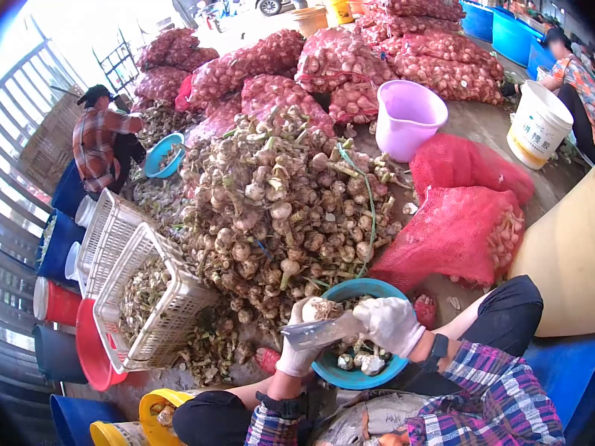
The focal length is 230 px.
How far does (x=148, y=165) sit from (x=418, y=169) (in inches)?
62.09

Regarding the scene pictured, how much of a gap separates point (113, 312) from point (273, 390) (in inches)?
35.31

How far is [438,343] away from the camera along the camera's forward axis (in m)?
0.264

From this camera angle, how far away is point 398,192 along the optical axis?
2.652ft

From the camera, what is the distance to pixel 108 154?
3.155 feet

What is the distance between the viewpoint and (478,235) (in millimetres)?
483

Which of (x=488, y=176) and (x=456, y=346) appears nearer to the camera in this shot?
(x=456, y=346)

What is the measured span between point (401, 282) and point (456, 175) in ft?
1.275

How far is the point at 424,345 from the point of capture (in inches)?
10.65

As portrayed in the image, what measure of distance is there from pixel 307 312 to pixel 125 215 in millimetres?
931

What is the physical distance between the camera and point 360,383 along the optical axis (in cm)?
46.3

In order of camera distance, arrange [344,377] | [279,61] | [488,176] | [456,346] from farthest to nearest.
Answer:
[279,61]
[488,176]
[344,377]
[456,346]

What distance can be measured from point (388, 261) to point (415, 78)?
961 mm

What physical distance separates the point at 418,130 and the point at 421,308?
58.1cm

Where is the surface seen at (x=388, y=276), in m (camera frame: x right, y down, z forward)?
(0.274, 0.162, 0.641)

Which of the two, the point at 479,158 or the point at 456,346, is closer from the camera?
the point at 456,346

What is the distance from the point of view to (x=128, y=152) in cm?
113.7

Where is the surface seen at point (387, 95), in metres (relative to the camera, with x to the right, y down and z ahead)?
(0.349, -0.501, 0.741)

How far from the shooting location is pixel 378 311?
1.036ft

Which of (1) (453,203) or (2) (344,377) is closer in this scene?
(2) (344,377)

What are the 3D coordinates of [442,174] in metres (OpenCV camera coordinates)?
(0.464, -0.155, 0.610)

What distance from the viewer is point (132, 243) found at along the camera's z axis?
727 millimetres

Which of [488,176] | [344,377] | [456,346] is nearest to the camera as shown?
[456,346]
